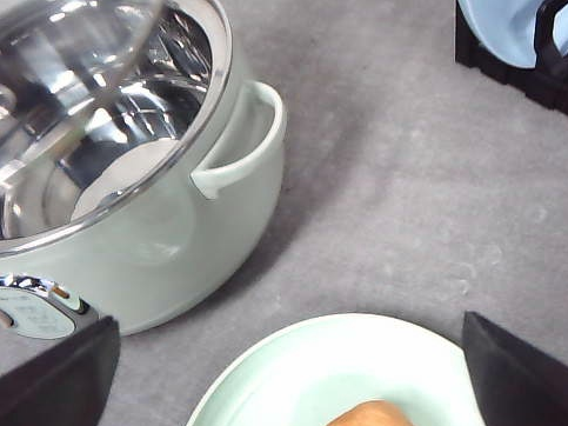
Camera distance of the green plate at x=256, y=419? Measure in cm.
The green plate at x=256, y=419 sits about 32.2 centimeters away.
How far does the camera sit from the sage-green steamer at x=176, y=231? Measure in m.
Close to 0.301 meters.
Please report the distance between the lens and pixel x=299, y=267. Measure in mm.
379 millimeters.
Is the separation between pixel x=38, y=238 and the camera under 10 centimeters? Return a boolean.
false
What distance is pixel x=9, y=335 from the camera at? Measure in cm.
Close to 40.9 centimeters.
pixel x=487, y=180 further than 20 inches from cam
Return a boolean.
false
